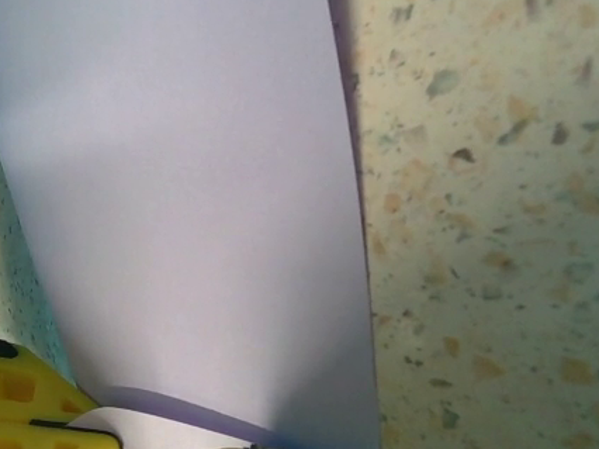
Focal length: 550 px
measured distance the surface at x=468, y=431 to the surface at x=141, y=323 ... 7.2 centimeters
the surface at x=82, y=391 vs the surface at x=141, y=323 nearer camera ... The surface at x=141, y=323
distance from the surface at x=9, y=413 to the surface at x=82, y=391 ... 2.1 centimeters
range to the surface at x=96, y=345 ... 12.9 centimeters
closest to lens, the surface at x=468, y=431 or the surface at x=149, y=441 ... The surface at x=468, y=431
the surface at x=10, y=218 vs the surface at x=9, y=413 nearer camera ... The surface at x=9, y=413
